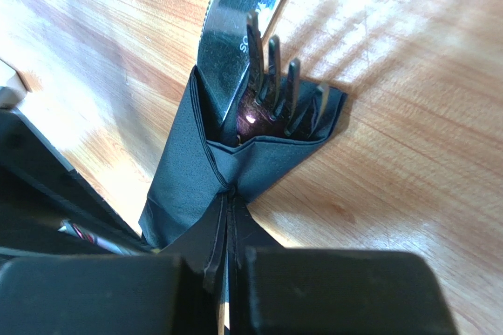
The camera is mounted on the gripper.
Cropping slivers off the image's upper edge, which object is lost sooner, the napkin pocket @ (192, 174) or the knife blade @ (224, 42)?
The knife blade.
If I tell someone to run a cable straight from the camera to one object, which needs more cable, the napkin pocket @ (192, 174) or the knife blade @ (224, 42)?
The napkin pocket.
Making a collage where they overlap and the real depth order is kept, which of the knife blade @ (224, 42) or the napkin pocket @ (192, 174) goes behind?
The napkin pocket.
